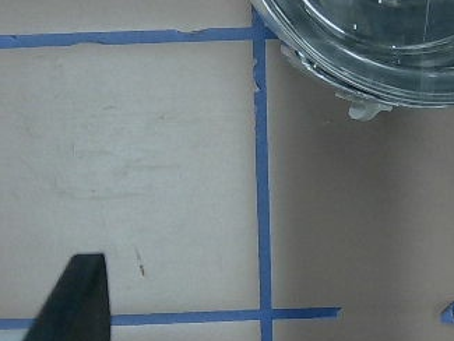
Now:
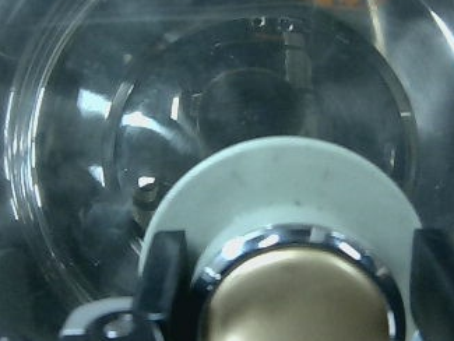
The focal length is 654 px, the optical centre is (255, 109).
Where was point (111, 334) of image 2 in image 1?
on the gripper
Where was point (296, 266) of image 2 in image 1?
out of view
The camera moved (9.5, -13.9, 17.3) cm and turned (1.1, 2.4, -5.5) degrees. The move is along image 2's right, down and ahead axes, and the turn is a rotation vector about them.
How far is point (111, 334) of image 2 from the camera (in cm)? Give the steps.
In image 1: it moves with the camera, so can't triangulate
Estimated depth ≈ 10.6 cm
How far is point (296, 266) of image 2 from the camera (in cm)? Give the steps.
In image 1: out of view, so can't triangulate
Estimated depth ≈ 12.8 cm
